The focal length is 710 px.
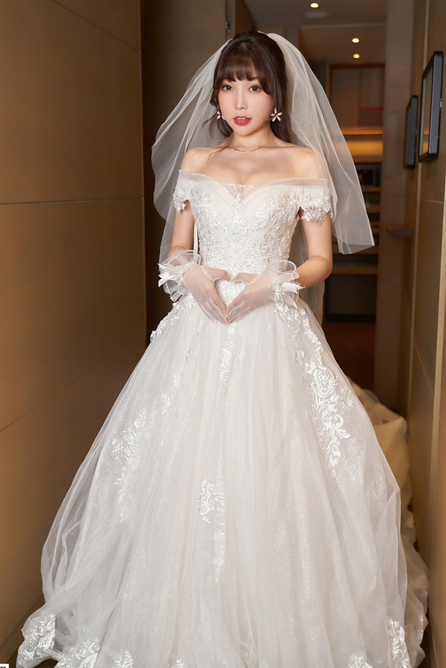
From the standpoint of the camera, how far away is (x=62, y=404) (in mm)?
2542

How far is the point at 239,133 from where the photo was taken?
7.19 ft

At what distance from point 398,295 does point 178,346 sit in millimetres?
2668

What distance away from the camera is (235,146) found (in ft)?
7.35

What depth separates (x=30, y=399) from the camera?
228 cm

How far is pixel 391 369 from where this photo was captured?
4.65m

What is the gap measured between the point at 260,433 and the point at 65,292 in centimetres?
97

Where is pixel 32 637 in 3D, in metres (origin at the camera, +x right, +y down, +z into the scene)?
(-0.55, 0.87, 2.06)

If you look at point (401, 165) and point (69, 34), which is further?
point (401, 165)

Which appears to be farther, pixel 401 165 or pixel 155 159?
pixel 401 165

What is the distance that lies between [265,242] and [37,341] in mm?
807

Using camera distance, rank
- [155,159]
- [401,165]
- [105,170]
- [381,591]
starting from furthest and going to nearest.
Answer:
[401,165] > [105,170] > [155,159] > [381,591]

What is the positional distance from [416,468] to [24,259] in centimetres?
187

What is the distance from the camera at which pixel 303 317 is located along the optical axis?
7.04ft

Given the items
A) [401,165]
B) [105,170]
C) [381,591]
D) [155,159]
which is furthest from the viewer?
[401,165]

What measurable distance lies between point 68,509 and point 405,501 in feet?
5.16

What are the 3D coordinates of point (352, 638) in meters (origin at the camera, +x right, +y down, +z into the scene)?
(0.34, 0.80, 1.88)

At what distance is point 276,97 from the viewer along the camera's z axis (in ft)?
6.89

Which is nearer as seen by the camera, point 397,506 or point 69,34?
point 397,506

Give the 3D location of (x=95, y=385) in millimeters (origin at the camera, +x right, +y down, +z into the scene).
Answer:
(-516, 207, 2879)

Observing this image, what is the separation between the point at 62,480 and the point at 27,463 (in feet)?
1.10

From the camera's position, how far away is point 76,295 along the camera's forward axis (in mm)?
2624

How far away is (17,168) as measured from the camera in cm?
213
